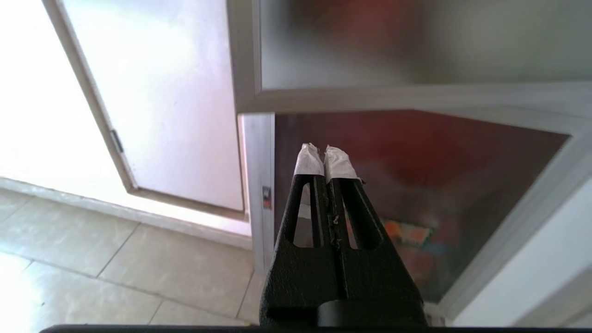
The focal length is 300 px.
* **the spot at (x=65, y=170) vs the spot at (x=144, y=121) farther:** The spot at (x=65, y=170).
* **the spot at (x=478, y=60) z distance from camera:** 0.359 m.
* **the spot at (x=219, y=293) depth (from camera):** 1.145 m.
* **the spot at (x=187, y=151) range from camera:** 1.066 m.
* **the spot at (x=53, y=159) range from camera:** 1.244 m.
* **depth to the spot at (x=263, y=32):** 0.297 m.
